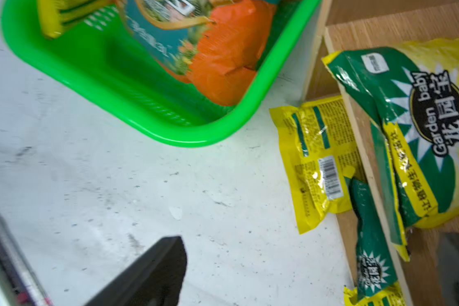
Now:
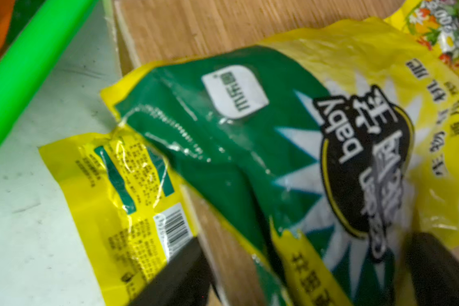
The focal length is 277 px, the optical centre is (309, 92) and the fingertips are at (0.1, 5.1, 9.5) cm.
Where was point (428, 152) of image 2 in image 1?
out of view
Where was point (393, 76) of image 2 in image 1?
out of view
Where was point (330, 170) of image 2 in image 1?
[413, 102]
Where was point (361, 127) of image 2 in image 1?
[431, 89]
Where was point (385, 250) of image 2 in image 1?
[444, 154]
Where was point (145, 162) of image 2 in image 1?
[315, 126]
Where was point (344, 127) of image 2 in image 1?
[423, 86]
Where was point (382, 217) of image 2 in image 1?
[442, 137]
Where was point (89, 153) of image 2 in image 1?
[289, 116]
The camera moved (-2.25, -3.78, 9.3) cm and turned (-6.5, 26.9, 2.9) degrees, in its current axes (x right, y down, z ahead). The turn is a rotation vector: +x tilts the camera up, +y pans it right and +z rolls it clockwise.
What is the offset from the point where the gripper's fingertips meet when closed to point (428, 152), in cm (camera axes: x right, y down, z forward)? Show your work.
In image 1: out of view, so can't triangulate
Depth by eye ≈ 10.1 cm
Right of the camera ≈ 4.4 cm
Down from the camera ≈ 2.0 cm
Offset = (right, down, depth) − fingertips = (4.4, 2.0, 10.1) − (0.1, 5.1, 9.5) = (4.3, -3.1, 0.6) cm
If I closed now, would that point be between the fingertips? no
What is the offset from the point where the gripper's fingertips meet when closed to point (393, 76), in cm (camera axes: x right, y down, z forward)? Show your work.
In image 1: out of view, so can't triangulate
Depth by eye ≈ 10.3 cm
Right of the camera = (x − centre x) × depth ÷ focal length = (393 − 309) × 10.3 ÷ 277 = 3.1 cm
Down from the camera = (y − centre y) × depth ÷ focal length = (76 − 92) × 10.3 ÷ 277 = -0.6 cm
Offset = (right, down, depth) − fingertips = (3.1, -0.6, 10.3) − (0.1, 5.1, 9.5) = (3.0, -5.7, 0.8) cm
If I closed now, would that point be between the fingertips? no
